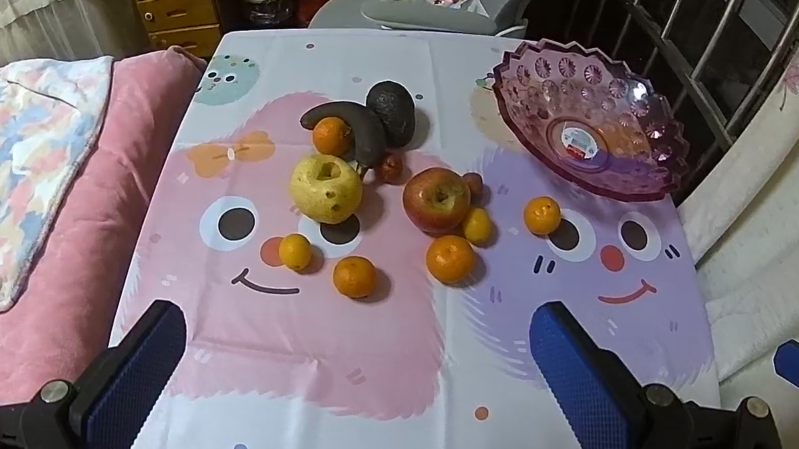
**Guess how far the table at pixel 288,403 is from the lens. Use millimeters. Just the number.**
324

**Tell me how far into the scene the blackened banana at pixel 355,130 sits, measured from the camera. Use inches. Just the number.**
17.8

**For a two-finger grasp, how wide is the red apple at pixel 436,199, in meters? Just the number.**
0.069

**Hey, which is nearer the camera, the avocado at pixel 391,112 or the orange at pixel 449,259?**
orange

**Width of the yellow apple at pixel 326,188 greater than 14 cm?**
no

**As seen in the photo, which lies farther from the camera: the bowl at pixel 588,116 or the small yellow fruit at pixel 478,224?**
bowl

